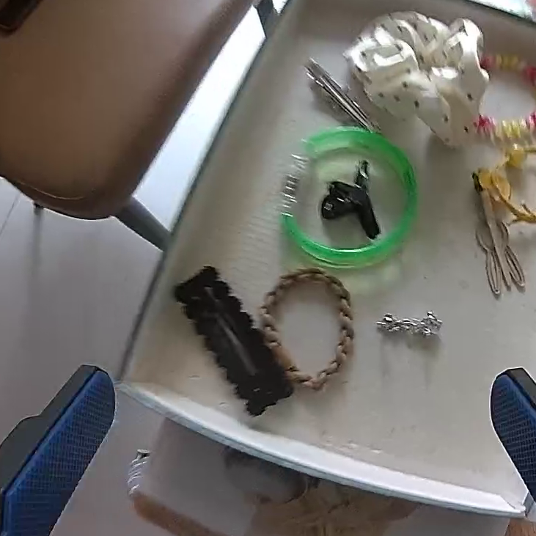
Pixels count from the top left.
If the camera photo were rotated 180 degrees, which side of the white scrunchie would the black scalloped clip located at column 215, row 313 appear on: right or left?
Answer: Right
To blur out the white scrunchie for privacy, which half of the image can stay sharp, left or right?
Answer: Left
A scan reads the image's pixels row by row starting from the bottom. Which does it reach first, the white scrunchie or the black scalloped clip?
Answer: The black scalloped clip
